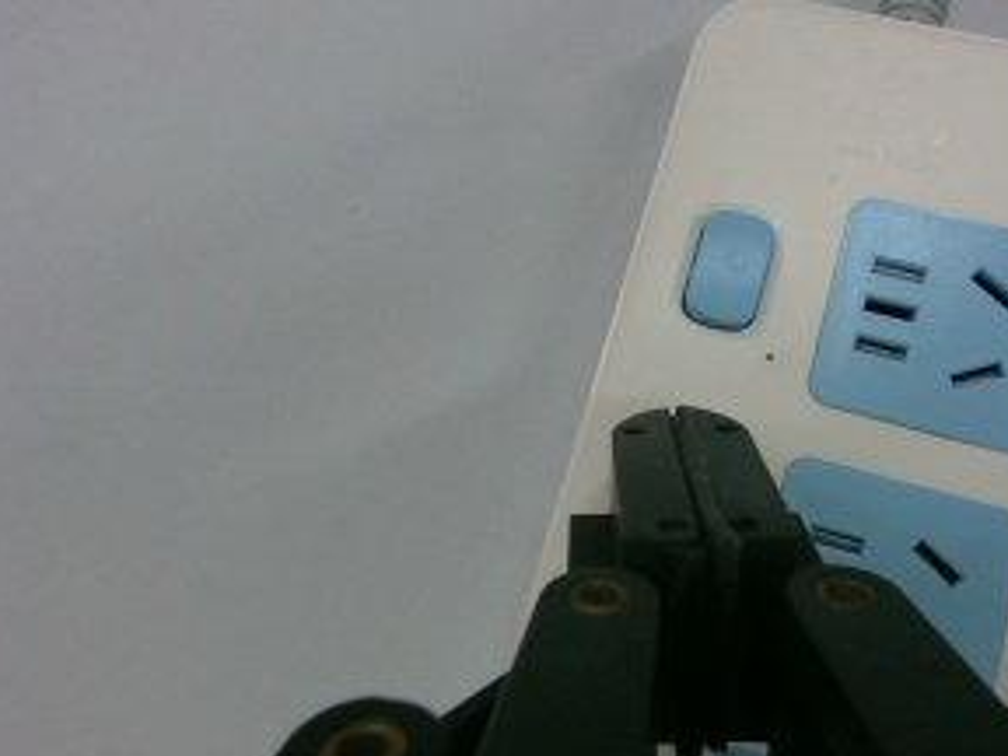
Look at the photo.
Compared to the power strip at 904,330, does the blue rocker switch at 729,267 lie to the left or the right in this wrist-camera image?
left
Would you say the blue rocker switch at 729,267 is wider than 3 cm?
no
